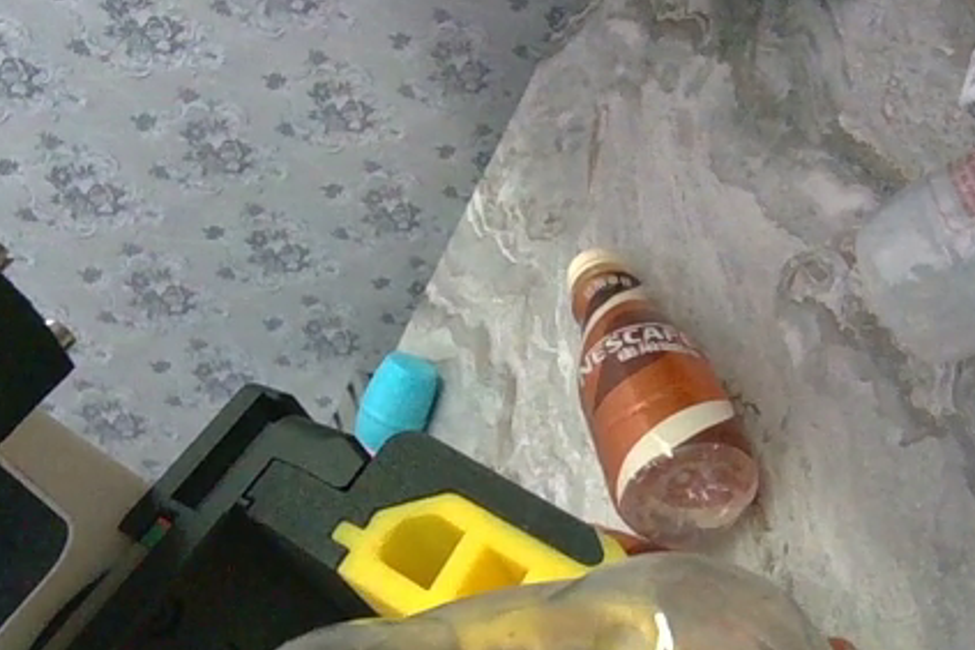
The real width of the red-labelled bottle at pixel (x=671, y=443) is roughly 5 cm.
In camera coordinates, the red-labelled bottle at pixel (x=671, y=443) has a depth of 33 cm.
